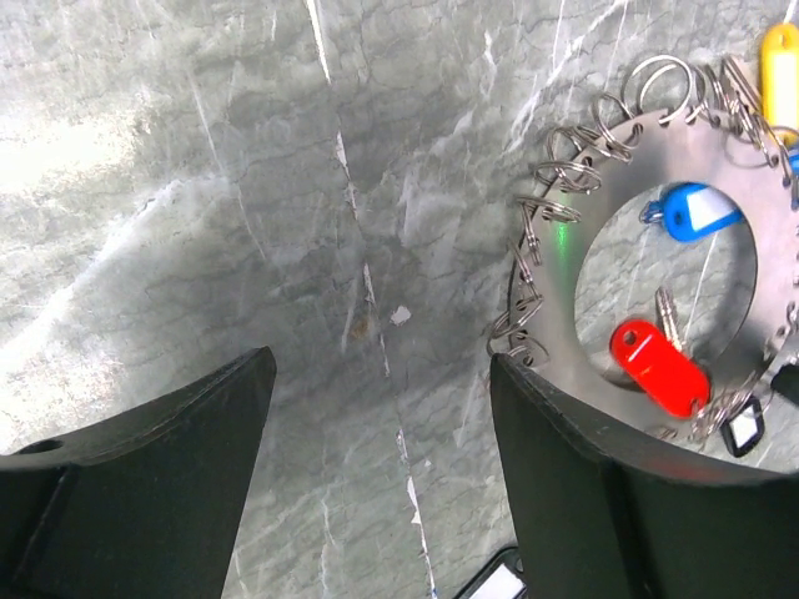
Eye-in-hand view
(1) To group a napkin with the metal disc, which side of the photo, right or left, should it be placed on?
A: left B: right
Solution: B
(2) Sliding a ruler held flat across the picture from its bottom edge upward, which of the silver key at pixel (664,302) or the yellow tag at pixel (780,43) does the ruler reach first?
A: the silver key B: the yellow tag
Solution: A
(3) Is the yellow tag at pixel (780,43) less or more of a hazard to an arm working on the right side of the view than to one on the left?
A: less B: more
Solution: B
